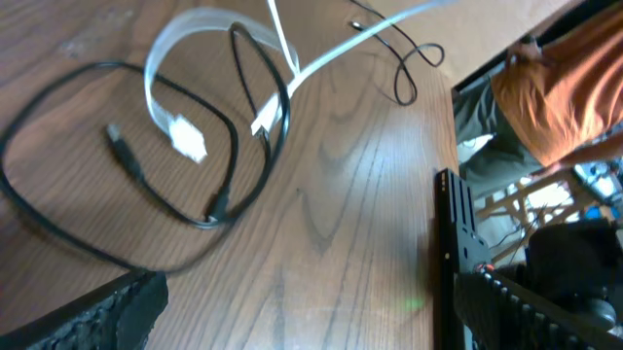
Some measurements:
Can you see whether the point at <517, 81> or the point at <595, 269> is farther from the camera?
Answer:
The point at <517, 81>
Is the point at <54, 299> in excess of 9 centimetres from the lens? Yes or no?
Answer:
Yes
Give me the depth of the point at <246, 61>. Round it. Write numbers in words.
Answer:
Thirty-five centimetres
depth check: the point at <414, 312> vs the point at <581, 32>, which is farther
Answer:
The point at <581, 32>
